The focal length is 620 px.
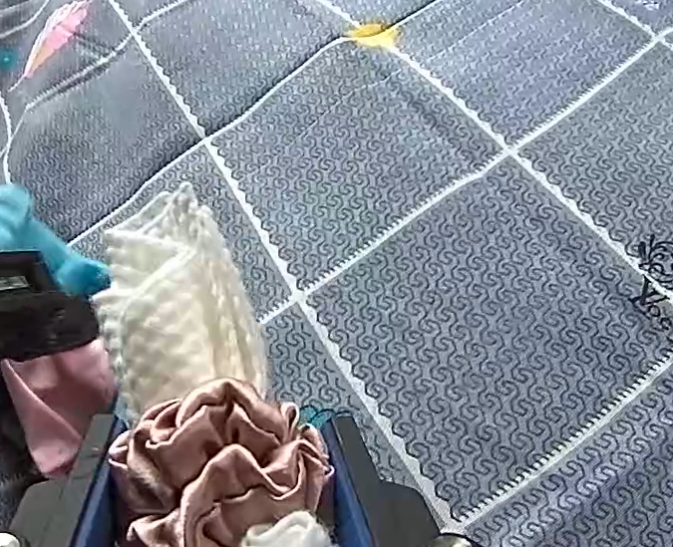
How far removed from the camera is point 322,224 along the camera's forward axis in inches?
9.91

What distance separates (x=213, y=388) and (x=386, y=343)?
0.388 feet

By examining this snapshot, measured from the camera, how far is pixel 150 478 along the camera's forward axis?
0.095 m

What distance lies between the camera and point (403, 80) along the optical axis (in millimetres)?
275

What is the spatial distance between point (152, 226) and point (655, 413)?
0.530 feet

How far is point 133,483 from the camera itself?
9.6cm

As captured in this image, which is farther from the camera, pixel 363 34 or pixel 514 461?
pixel 363 34

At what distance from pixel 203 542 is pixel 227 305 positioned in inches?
1.85

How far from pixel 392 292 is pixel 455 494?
78mm

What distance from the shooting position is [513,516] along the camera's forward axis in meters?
0.173

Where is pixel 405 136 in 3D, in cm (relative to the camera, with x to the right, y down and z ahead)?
(3.1, -5.8, 26.0)

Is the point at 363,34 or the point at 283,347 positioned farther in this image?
the point at 363,34

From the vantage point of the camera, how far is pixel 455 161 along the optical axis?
24.7cm

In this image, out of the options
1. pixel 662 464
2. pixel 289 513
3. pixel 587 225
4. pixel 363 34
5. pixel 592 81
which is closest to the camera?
pixel 289 513

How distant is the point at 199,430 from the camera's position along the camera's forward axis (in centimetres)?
9.9

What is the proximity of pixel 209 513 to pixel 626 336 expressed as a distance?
6.16 inches

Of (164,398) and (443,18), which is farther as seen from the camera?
(443,18)

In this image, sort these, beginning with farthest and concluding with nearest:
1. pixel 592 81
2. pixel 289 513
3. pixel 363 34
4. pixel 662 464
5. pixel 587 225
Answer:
pixel 363 34, pixel 592 81, pixel 587 225, pixel 662 464, pixel 289 513

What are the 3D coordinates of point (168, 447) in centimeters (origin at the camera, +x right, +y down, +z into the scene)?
(-2.7, 2.9, 9.7)

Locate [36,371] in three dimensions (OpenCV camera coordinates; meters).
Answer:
(-0.108, 0.036, 0.202)

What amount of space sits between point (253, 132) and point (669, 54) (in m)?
0.206

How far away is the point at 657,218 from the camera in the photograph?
0.209m

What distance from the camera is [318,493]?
0.331 ft
